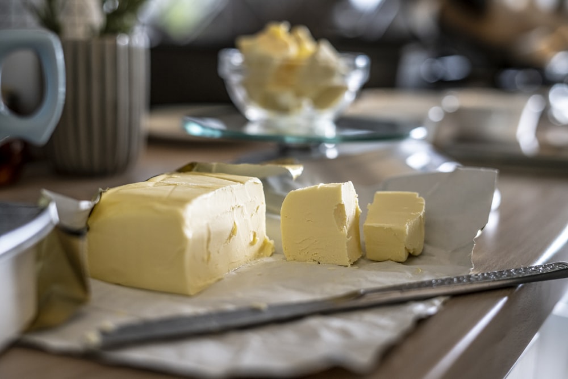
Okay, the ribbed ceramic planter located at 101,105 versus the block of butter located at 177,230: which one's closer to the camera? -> The block of butter.
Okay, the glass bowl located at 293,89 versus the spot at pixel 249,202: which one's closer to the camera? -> The spot at pixel 249,202.
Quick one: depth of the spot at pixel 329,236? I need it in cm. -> 51.6 centimeters.
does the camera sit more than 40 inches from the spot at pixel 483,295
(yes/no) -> No.
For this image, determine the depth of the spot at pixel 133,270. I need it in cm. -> 48.2 centimeters.
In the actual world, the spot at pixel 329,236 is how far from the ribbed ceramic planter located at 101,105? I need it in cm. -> 24.3 centimeters.
